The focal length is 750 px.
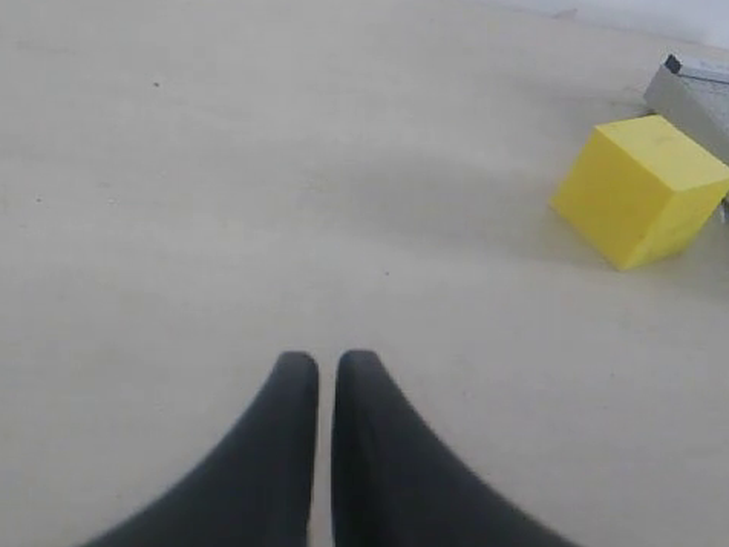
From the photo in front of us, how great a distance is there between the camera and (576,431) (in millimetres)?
329

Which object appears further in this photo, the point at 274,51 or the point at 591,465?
the point at 274,51

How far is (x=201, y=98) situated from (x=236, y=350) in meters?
0.193

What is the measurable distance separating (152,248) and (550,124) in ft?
1.019

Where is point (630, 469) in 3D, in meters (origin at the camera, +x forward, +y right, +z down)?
(0.321, 0.109, 0.080)

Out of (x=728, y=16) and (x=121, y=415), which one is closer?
(x=121, y=415)

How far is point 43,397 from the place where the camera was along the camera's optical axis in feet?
0.895

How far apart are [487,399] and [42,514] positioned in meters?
0.178

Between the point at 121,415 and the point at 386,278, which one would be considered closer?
the point at 121,415

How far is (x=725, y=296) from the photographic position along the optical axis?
431 mm

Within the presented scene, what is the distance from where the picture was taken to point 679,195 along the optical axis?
1.307ft

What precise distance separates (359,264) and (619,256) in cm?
15.5

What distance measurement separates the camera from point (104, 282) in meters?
0.319

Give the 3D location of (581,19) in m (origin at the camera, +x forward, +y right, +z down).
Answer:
(0.697, 0.200, -0.235)

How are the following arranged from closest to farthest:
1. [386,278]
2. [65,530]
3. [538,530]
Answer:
[538,530] → [65,530] → [386,278]

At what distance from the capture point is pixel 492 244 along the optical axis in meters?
0.411

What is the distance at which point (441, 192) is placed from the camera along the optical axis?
1.428 feet

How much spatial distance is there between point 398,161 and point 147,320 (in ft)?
0.640

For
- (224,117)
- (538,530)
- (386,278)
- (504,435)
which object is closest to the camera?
(538,530)

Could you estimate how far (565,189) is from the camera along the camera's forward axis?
447 millimetres

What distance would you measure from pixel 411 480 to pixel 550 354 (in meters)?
0.293

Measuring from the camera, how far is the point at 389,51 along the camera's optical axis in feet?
1.820

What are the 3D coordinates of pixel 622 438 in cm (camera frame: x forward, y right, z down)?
(33.3, 11.0, 7.0)
